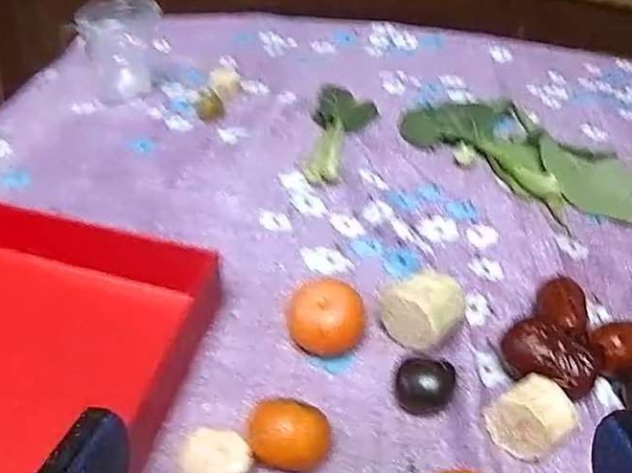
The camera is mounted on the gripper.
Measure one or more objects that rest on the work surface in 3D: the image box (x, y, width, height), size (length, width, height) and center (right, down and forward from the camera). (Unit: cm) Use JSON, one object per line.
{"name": "dark purple round fruit", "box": [393, 357, 63, 58], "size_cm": [2.6, 1.8, 2.0], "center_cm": [4.7, 6.8, 24.9]}

